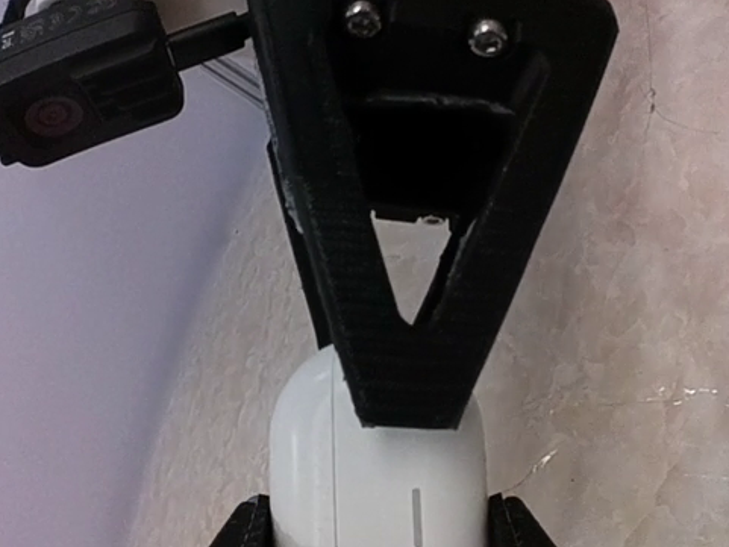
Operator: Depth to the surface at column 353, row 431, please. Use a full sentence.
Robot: The surface at column 353, row 431 lies at roughly 0.088 m from the camera.
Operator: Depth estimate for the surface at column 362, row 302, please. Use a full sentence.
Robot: The surface at column 362, row 302 appears at a camera distance of 0.080 m.
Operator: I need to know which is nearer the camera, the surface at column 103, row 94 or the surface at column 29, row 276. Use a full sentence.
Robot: Of the surface at column 103, row 94 and the surface at column 29, row 276, the shallower in depth is the surface at column 103, row 94.
